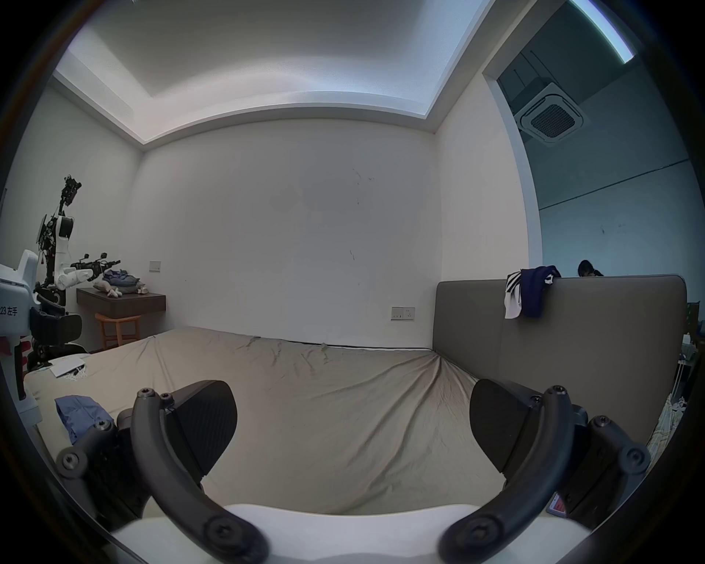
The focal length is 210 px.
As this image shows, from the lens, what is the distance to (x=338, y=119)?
1.44 m

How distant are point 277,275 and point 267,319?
1.076 ft

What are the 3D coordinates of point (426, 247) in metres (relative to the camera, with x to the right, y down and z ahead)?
(0.560, -0.263, 1.493)

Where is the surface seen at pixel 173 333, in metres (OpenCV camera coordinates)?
(-1.262, 0.365, 1.085)

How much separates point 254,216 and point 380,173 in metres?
1.02

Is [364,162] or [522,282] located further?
[364,162]

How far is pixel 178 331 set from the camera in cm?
116.4

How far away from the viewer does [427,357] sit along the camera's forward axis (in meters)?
1.26

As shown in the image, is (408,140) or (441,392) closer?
(441,392)

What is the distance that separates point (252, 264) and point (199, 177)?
3.306ft

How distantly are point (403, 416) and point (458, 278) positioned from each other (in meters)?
0.96

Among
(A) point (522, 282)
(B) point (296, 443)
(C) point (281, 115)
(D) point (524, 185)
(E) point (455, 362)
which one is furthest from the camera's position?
(C) point (281, 115)

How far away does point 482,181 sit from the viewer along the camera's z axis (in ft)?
3.14

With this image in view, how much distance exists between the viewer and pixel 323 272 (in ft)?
4.73

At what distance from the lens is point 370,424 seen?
22.24 inches

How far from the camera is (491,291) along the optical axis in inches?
32.17

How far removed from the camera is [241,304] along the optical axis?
4.596 ft

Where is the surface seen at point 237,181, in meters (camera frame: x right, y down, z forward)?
(-0.935, -0.814, 1.392)

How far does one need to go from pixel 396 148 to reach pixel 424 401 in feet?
5.76

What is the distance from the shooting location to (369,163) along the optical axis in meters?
1.46

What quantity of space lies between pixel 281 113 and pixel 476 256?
186.9 centimetres

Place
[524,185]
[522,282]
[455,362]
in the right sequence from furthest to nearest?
[455,362] → [524,185] → [522,282]

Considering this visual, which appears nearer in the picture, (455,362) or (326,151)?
(455,362)
